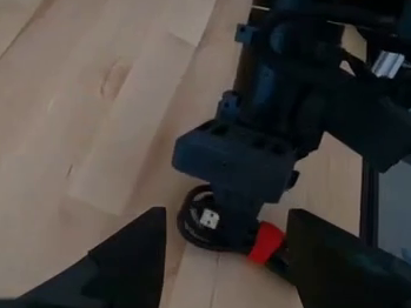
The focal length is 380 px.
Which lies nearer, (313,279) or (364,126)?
(313,279)

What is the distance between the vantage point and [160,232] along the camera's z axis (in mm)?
92

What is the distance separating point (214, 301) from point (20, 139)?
18.2cm

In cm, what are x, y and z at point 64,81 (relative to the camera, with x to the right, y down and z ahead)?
(-11.3, -5.8, 30.3)

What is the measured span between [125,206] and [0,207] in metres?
0.082

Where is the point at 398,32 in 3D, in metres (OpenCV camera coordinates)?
(0.076, -0.048, 0.152)

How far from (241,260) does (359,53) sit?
318 mm

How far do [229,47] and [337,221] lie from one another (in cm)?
20.1

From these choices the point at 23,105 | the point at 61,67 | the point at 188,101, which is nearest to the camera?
the point at 23,105

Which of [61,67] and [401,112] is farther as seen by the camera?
[61,67]

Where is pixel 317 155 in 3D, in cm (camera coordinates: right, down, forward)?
(10.8, 0.2, 37.3)

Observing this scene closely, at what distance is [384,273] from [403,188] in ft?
6.056

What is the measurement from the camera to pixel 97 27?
340 millimetres

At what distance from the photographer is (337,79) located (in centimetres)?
21.7

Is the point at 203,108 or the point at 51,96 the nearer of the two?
the point at 51,96

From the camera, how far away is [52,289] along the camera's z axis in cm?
6.0

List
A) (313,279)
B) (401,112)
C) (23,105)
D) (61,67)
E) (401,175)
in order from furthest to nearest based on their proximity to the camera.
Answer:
(401,175) → (61,67) → (23,105) → (401,112) → (313,279)

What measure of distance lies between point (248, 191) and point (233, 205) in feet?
0.259

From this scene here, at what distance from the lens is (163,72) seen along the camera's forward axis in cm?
34.6

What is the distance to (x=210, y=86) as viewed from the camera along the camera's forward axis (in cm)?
36.0

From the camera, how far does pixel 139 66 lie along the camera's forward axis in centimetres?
33.8

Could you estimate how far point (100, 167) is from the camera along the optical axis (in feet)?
0.928

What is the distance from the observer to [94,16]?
13.56 inches
